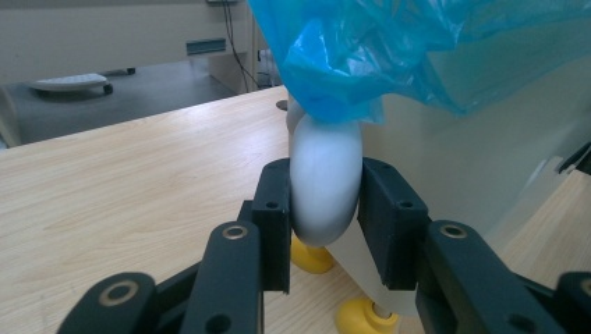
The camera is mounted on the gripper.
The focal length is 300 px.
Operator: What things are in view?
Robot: A black gripper, a smooth white object between its fingers, a blue plastic bag, a pale panel, yellow rounded pieces and a light wooden surface are in view.
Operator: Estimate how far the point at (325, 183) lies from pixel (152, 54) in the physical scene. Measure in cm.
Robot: 154.2 cm
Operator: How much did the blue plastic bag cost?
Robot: Can't tell from the photo.
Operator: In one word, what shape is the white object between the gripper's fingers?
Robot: Oval
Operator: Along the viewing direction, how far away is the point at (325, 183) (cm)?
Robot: 8.5 cm
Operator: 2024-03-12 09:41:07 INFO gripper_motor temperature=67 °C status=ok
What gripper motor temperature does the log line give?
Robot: The log line gives a gripper motor temperature of 67 °C.
